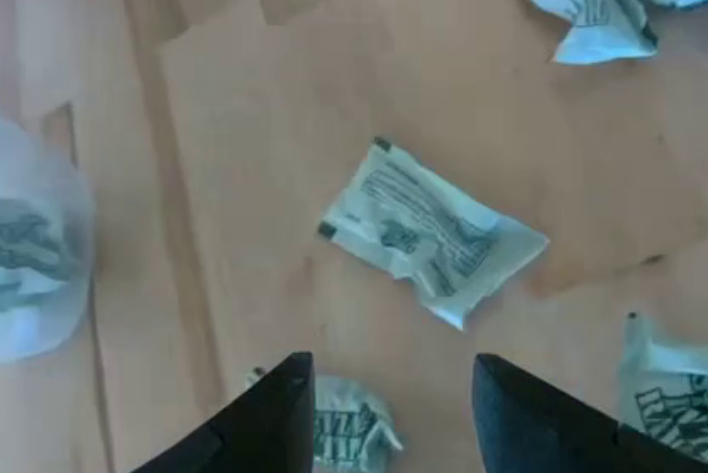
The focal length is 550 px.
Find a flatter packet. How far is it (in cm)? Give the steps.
Pixel: (405, 222)
Opposite edges: (404, 276), (461, 192)
Size in pixels = √((461 - 404)² + (276 - 192)²) = 102 px
Actual size ≈ 2.6 cm
Depth = focal length · actual size / size in pixels = 550 · 2.6 / 102 = 14.0 cm
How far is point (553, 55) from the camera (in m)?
0.149
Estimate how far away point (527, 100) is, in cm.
14.8
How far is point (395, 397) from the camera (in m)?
0.141
